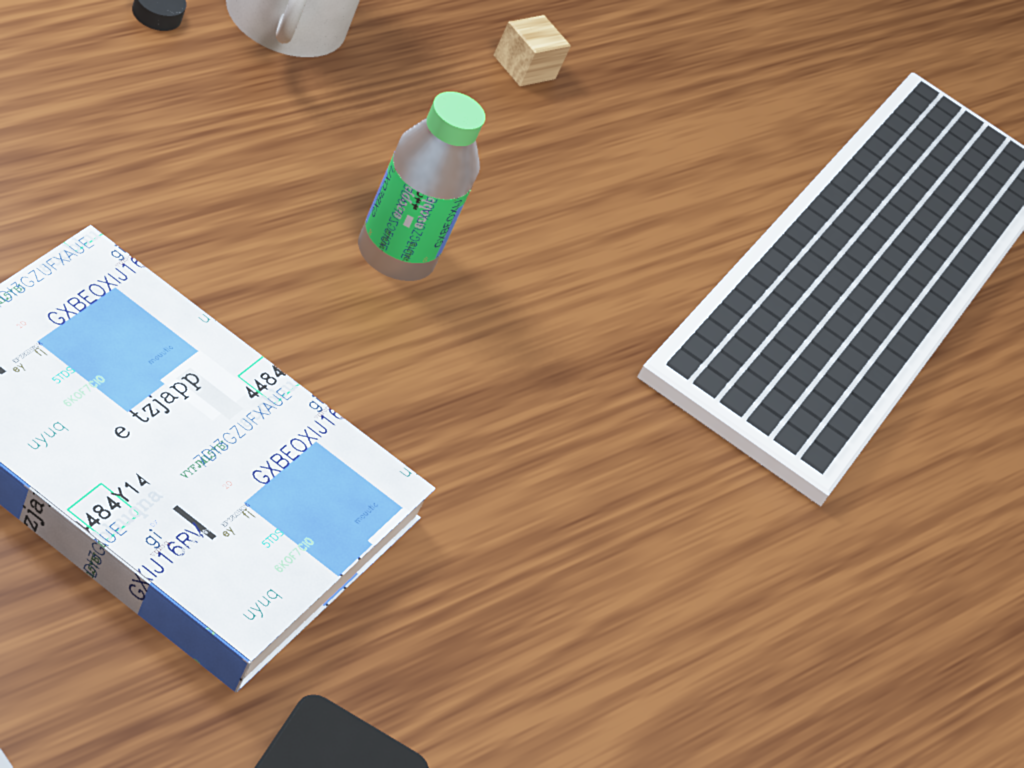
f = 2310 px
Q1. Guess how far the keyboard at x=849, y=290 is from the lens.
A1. 4.8 feet

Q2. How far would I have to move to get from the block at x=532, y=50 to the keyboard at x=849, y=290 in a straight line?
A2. 0.8 feet

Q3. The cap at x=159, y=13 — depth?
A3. 4.6 feet

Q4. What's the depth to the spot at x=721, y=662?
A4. 4.0 feet

